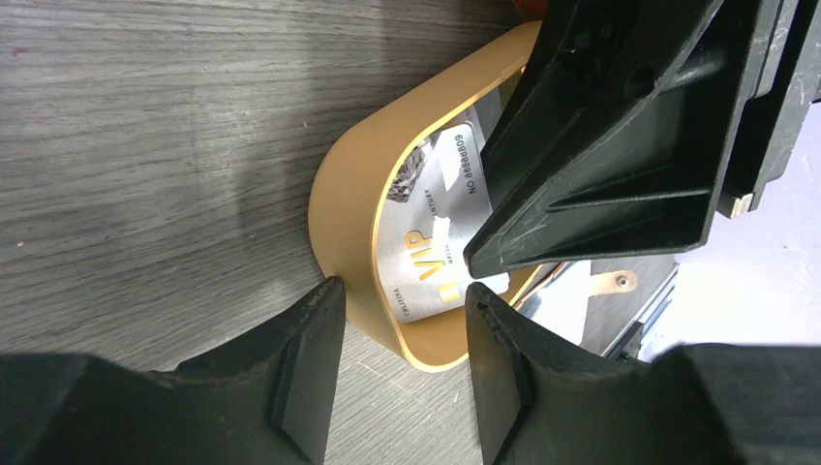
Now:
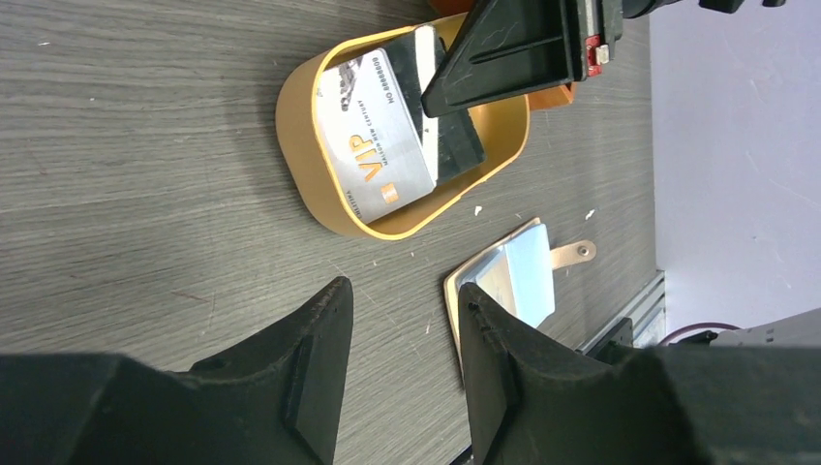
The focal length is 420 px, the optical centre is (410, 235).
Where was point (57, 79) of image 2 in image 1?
out of view
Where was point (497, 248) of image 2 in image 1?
[537, 293]
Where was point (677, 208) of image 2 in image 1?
hidden
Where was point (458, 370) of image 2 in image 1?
[480, 427]
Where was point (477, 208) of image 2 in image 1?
hidden
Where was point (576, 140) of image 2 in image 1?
hidden
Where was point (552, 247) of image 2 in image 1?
[592, 275]
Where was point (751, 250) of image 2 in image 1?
[778, 261]
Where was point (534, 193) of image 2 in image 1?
hidden
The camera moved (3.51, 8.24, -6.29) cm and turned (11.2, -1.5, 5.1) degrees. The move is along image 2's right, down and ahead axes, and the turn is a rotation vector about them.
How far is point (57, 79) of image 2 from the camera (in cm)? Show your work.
Match in image 1: out of view, so can't triangulate
Depth by eye ≈ 15.4 cm
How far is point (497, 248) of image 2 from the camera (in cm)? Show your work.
Match in image 1: (537, 293)
Lens distortion: small
Corrected for the turn = (537, 293) rotated by (-11.2, 1.5, -5.1) degrees = (564, 368)
Disparity in y = 368 - 248 = 120 px
Pixels from centre = 368 - 235 = 133 px
Depth = (focal length * move down - pixels from centre * move ahead) / disparity = (420 * 8.24 - 133 * (-6.29)) / 120 = (3460.8 - (-836.57)) / 120 = 4297.37 / 120 = 35.8 cm
